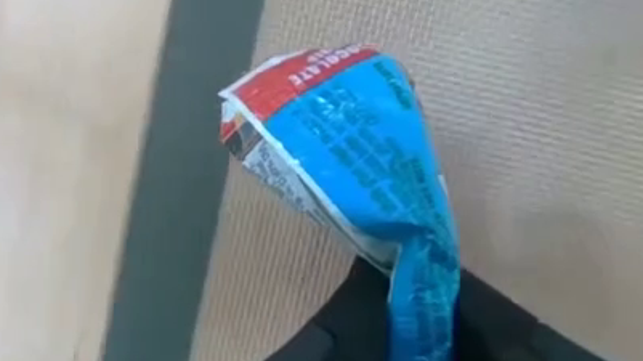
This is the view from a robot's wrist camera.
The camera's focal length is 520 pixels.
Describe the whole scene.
A shiny, crinkled wrapper, mostly blue with a red band at one end, is at the black gripper at the bottom of the picture. Behind it is a beige, finely ribbed surface with a dark grey-green strip along its left side. A smooth, pale tan surface lies beyond the strip at the far left.
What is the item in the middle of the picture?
A crinkled snack wrapper
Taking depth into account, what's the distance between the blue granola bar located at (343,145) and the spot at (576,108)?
7 cm
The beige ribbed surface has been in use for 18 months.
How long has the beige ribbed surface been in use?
It has been in use for 18 months.
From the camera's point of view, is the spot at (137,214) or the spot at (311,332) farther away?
The spot at (137,214)
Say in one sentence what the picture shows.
A blue and red snack wrapper is seen at a black gripper above a beige ribbed surface with a dark border.
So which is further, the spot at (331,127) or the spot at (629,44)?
The spot at (629,44)
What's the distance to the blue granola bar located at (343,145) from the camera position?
9 cm
